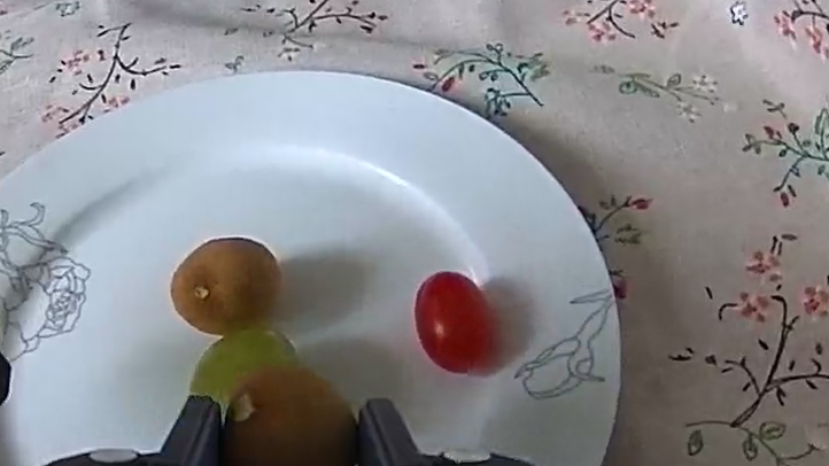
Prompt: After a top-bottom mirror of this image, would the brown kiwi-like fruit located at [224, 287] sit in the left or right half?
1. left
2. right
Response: 1. left

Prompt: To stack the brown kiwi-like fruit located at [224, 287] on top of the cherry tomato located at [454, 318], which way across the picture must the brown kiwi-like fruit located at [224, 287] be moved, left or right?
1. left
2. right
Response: 2. right

